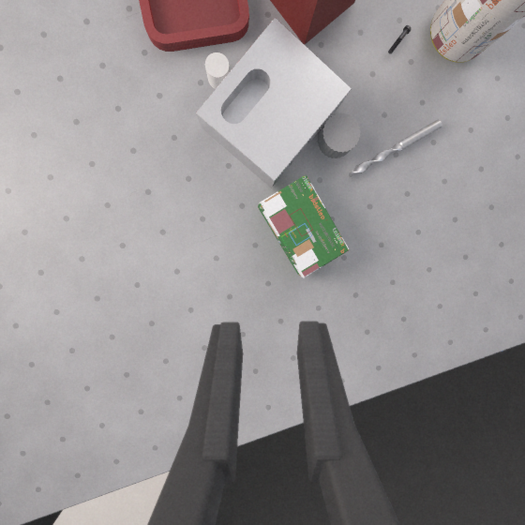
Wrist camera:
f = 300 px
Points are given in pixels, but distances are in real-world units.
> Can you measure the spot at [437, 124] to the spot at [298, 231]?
15.7 cm
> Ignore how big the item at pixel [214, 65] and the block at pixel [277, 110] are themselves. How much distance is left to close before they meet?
0.5 cm
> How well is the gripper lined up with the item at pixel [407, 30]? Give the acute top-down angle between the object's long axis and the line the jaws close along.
52°
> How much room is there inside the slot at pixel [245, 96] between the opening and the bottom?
1.4 cm
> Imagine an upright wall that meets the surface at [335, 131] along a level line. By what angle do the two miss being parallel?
90°
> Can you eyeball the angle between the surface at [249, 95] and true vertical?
90°
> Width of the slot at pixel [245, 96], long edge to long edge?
2.0 cm
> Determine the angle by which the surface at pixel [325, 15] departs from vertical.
0°
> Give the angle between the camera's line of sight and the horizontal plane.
85°
